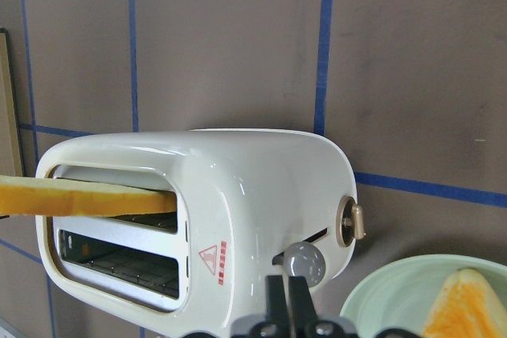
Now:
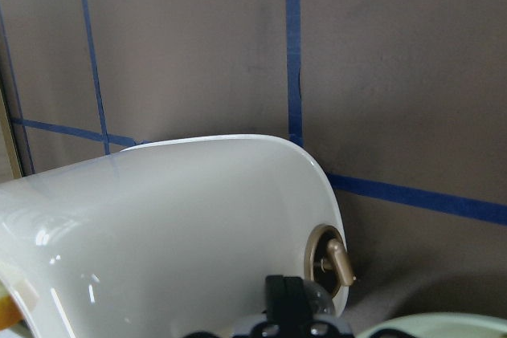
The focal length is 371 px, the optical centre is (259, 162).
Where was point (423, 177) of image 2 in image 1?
[408, 170]
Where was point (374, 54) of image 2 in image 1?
[379, 91]
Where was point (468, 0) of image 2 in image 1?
[439, 64]
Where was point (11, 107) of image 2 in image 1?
[22, 113]
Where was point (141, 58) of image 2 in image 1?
[185, 80]
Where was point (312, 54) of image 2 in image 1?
[335, 88]
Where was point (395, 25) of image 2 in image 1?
[394, 74]
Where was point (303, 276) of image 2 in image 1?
[338, 229]
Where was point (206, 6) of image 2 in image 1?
[253, 48]
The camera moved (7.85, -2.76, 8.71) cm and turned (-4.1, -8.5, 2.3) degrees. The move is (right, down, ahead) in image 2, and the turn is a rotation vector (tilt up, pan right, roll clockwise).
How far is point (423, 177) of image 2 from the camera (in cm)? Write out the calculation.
Same point in image 1: (408, 170)
Lens distortion: small
With the camera's turn undone = (408, 170) rotated by (4.1, 8.5, -2.3) degrees = (476, 135)
Disparity in x = 476 − 423 = 53 px
Pixels from centre = 476 − 259 = 217 px
Depth = (focal length × move right − pixels from centre × move ahead) ÷ disparity = (371 × 7.85 − 217 × 8.71) ÷ 53 = (2912.35 − 1890.07) ÷ 53 = 1022.28 ÷ 53 = 19.3 cm
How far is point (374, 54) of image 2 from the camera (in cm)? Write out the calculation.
Same point in image 1: (379, 91)
Lens distortion: small
With the camera's turn undone = (379, 91) rotated by (4.1, 8.5, -2.3) degrees = (442, 51)
Disparity in x = 442 − 374 = 68 px
Pixels from centre = 442 − 259 = 183 px
Depth = (focal length × move right − pixels from centre × move ahead) ÷ disparity = (371 × 7.85 − 183 × 8.71) ÷ 68 = (2912.35 − 1593.93) ÷ 68 = 1318.42 ÷ 68 = 19.4 cm
